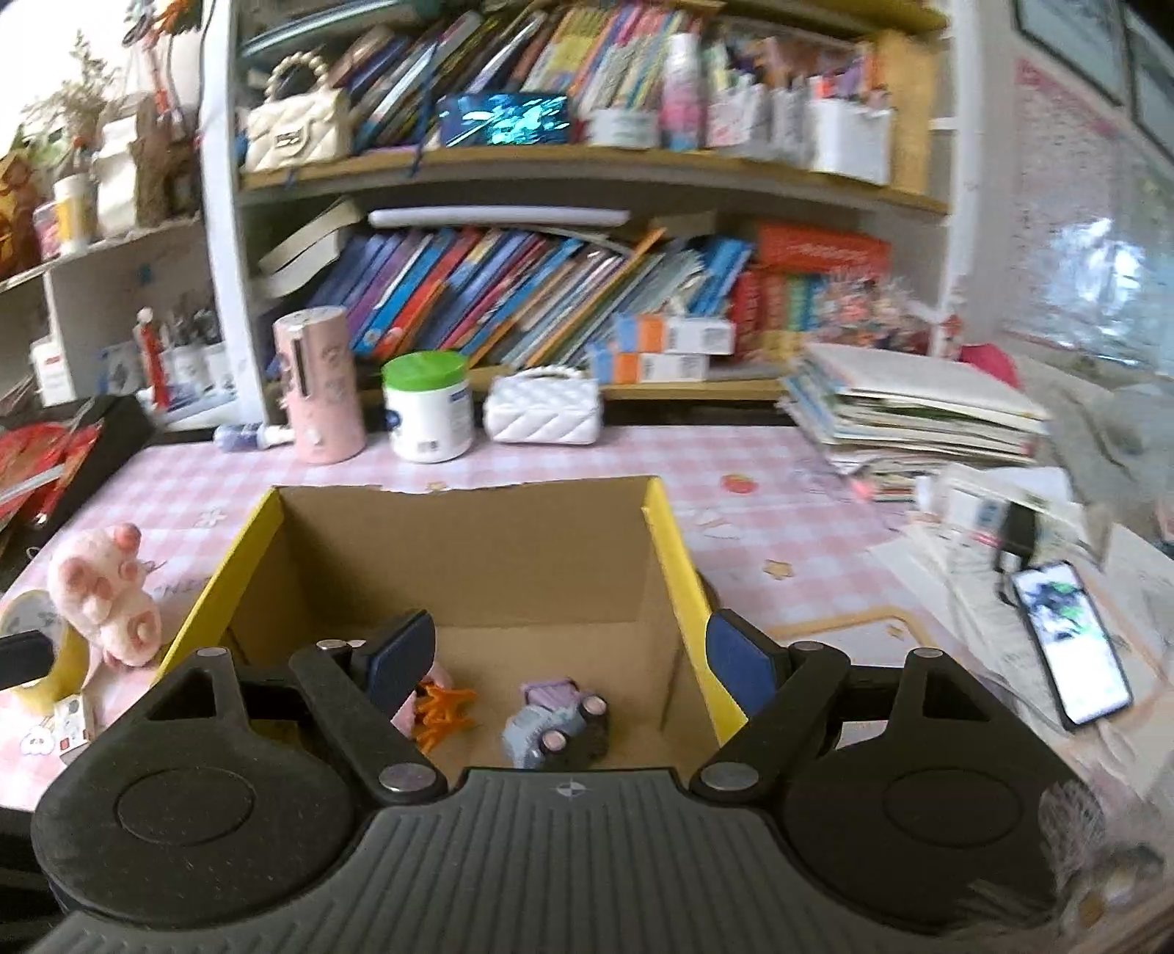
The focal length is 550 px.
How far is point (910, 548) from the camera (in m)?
0.45
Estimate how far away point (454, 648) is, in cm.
35.9
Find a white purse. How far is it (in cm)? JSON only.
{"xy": [544, 405], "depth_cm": 58.9}
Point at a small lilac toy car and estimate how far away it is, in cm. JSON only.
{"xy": [560, 726], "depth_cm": 26.0}
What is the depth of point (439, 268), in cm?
64.8
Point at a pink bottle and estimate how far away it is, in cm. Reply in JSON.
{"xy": [323, 409], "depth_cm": 55.2}
